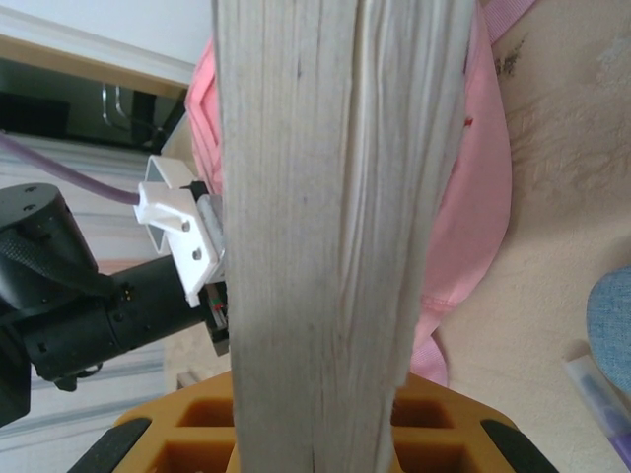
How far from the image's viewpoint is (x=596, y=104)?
0.203 m

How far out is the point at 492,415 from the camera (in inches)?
2.55

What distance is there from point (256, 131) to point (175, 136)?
837mm

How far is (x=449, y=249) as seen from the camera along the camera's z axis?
252 mm

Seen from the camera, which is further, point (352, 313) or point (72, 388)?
point (72, 388)

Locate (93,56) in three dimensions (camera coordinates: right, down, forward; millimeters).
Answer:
(-369, -298, 645)

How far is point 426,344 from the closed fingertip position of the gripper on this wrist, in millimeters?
210

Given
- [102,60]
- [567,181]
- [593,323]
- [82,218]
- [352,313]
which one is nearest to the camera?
[352,313]

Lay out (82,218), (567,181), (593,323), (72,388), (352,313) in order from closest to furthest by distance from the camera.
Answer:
(352,313)
(593,323)
(567,181)
(72,388)
(82,218)

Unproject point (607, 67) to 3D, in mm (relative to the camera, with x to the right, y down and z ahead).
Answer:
(153, -87, 200)

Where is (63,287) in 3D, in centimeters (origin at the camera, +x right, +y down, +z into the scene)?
(-14.6, 3.1, 22.6)

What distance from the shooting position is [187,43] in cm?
65.1

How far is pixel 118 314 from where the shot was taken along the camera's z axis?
0.252 metres

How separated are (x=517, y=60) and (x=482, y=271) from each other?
0.438ft

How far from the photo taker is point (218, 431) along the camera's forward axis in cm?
6.1

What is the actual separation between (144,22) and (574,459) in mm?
709

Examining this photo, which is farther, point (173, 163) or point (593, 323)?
point (173, 163)

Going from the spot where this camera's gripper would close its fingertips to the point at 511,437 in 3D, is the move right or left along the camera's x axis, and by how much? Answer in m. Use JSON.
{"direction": "right", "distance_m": 0.029}

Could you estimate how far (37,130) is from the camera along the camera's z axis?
875 mm

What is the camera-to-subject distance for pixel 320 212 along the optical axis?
0.052m

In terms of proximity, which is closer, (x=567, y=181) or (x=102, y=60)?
(x=567, y=181)

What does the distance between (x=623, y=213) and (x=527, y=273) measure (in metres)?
0.057

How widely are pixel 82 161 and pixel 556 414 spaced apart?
95.7cm

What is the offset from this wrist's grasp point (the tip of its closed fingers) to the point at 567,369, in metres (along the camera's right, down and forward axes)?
(0.137, 0.039, 0.115)

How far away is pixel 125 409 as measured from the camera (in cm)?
80.1

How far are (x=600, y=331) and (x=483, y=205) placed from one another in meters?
0.096

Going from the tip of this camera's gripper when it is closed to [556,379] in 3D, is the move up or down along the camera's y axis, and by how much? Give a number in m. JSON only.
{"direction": "down", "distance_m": 0.047}
